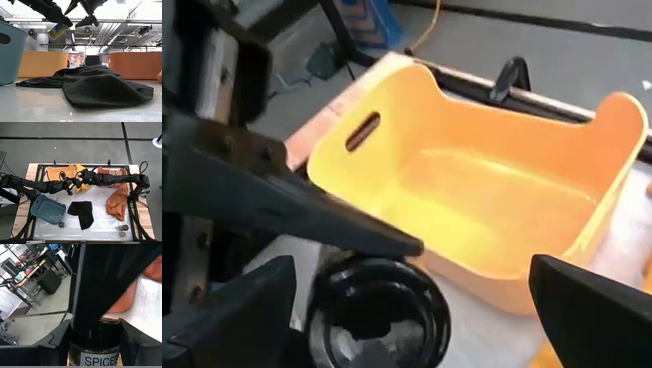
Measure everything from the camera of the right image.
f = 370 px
Operator: Teleop check: in the wrist view, should I jog up or down to line up with the dark lid located at 375,326, and how far in centimeters? Format: JSON Positive means up.
Robot: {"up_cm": -1.7}
Operator: How much lateral travel brings the tool tip in line with the dark lid located at 375,326 in centimeters? Format: JSON Positive means right.
Robot: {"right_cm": -1.2}
Operator: How far back from the lens is the dark lid located at 375,326 in centimeters? Format: JSON
Robot: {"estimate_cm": 11.1}
